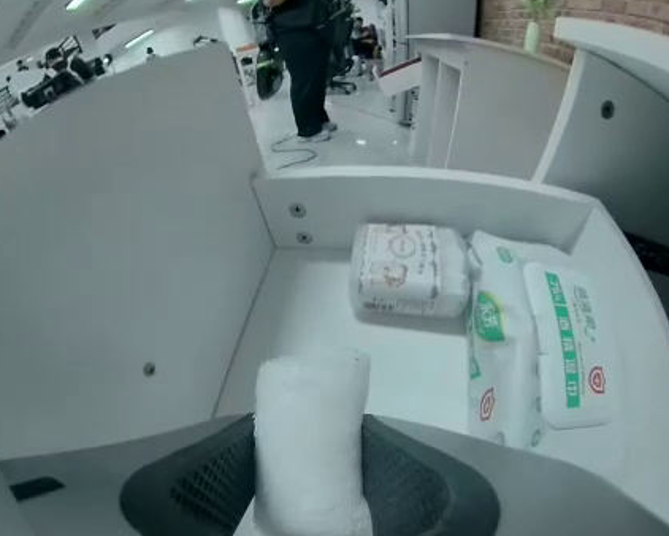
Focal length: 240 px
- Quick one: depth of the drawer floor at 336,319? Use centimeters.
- Approximately 18.9 centimeters.
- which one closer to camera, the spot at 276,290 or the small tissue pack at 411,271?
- The small tissue pack at 411,271.
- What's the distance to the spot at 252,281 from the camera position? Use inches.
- Approximately 7.9 inches.
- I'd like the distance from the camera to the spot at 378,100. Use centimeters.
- Approximately 255.1 centimeters.
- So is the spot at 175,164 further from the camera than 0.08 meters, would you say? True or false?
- True.
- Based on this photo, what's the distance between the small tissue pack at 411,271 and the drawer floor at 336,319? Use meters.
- Approximately 0.069 meters.
